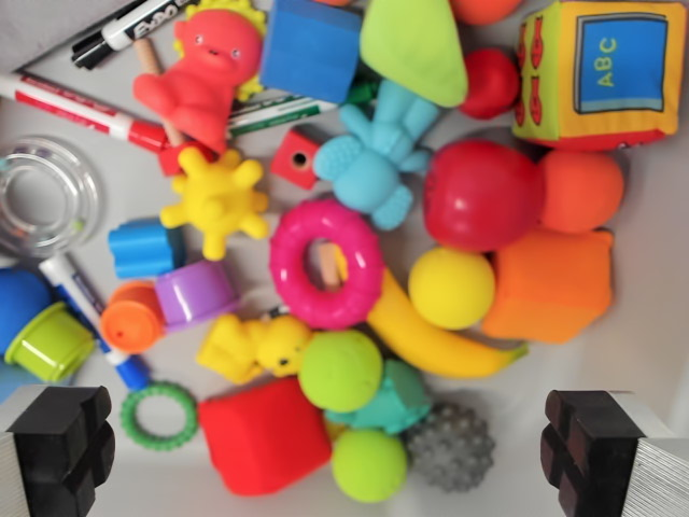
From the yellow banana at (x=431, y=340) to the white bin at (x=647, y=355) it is 5.7in.
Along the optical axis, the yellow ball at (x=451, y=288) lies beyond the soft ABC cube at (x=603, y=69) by 2.3in.
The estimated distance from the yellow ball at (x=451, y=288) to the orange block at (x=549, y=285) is 2.9in.
